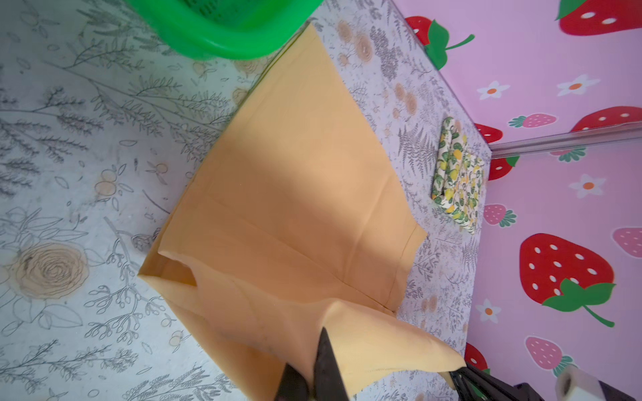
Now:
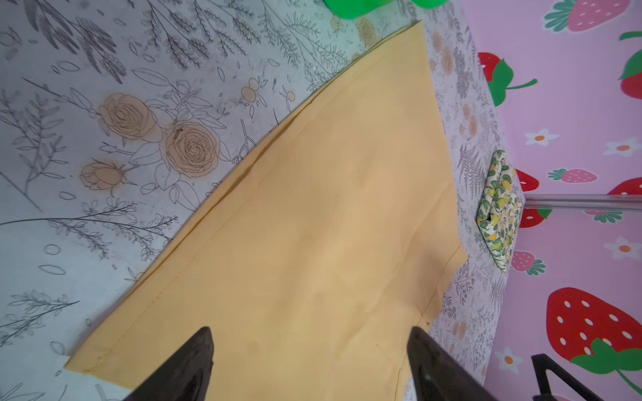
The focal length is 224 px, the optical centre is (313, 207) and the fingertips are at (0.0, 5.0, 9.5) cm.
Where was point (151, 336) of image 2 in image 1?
out of view
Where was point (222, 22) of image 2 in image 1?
[43, 127]
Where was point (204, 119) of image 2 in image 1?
[56, 236]
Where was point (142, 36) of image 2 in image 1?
out of view
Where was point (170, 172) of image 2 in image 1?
[31, 303]
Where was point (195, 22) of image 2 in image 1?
[7, 142]
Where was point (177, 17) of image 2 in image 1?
out of view
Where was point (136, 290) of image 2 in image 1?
out of view
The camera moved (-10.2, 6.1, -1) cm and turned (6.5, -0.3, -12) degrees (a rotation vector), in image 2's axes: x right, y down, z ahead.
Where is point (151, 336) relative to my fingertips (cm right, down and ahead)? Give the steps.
Same point in image 1: out of view, so can't triangulate
Depth by eye: about 15.9 cm
Right of the camera: about -11.5 cm
Down from the camera: about 8.5 cm
Offset = (right, down, depth) - fingertips = (-11.5, 8.5, 15.9) - (0.0, 5.0, 9.5) = (-11.5, 3.5, 6.4) cm
Between the fingers? no
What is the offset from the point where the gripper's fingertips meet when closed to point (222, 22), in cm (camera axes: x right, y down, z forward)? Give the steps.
Same point in image 1: (43, 127)
Lens distortion: small
With the camera's turn undone = (43, 127) rotated by (-6.5, 0.3, 12) degrees = (77, 104)
Parallax in x = 77 - 222 = -145 px
Pixels from centre = 77 - 313 = -236 px
Depth = (focal length * move right - pixels from centre * move ahead) / parallax = (224 * (-10.2) - (-236) * (-1)) / (-145) = (-2284.8 - 236) / (-145) = -2520.8 / (-145) = 17.4 cm
Right of the camera: about -7.0 cm
Down from the camera: about -13.5 cm
Offset = (right, down, depth) - fingertips = (-7.0, -13.5, 17.4) - (0.0, 5.0, 9.5) = (-7.0, -18.5, 7.9) cm
Between the fingers? no
